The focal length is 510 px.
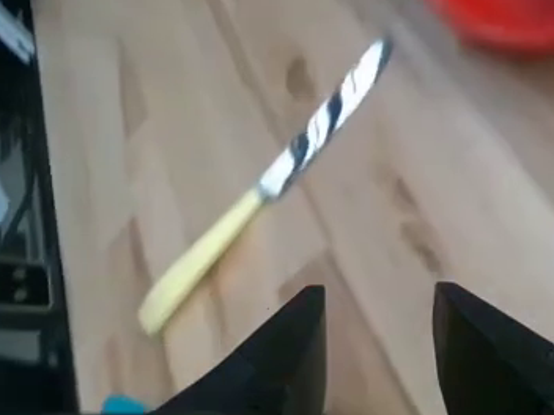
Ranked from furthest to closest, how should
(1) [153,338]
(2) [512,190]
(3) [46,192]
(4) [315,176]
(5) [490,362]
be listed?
(3) [46,192], (1) [153,338], (4) [315,176], (2) [512,190], (5) [490,362]

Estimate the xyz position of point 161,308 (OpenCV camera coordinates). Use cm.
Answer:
(-6.7, 6.0, 30.7)

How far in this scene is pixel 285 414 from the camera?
6.2 cm

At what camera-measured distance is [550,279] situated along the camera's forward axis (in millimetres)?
180

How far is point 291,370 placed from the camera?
68mm

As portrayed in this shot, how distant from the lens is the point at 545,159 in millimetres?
191

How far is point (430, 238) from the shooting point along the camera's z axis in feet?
0.709

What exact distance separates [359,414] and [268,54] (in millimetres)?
215

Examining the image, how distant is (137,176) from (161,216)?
48 mm

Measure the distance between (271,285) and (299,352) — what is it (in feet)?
0.652

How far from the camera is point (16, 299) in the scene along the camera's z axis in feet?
1.277

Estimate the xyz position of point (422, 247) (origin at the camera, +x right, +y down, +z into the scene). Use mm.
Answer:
(64, 17, 218)

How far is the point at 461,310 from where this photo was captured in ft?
0.280

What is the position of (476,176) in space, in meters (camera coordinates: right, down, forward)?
(0.084, -0.013, 0.209)

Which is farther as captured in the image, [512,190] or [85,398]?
[85,398]

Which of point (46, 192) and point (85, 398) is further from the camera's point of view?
point (46, 192)

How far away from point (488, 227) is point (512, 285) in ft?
0.083

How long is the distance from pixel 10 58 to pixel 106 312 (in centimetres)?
43.3

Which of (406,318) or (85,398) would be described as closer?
(406,318)

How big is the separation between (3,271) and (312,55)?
11.02 inches

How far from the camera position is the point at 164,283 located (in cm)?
30.8

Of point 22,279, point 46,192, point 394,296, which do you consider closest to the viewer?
point 394,296

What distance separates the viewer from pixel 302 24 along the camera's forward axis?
12.00 inches
